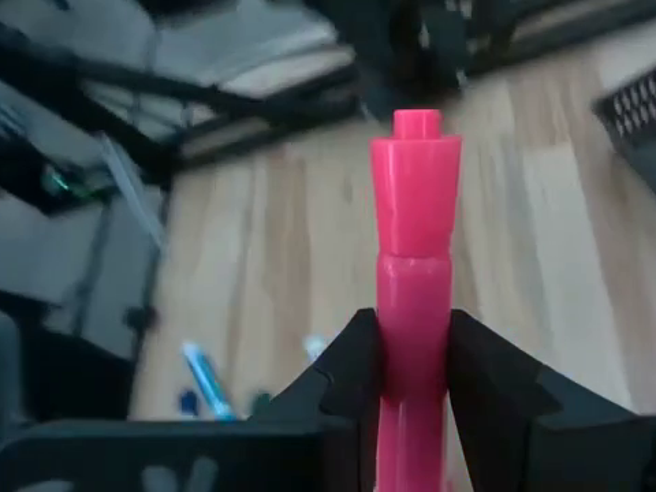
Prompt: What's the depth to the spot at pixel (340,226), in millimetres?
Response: 465 mm

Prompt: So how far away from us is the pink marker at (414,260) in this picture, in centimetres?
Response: 8.6 cm

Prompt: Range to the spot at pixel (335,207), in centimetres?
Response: 47.8 cm

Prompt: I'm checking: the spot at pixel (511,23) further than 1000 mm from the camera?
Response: no

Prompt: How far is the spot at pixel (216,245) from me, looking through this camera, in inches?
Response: 21.6 in

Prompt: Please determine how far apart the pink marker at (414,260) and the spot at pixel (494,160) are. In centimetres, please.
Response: 35.5 cm

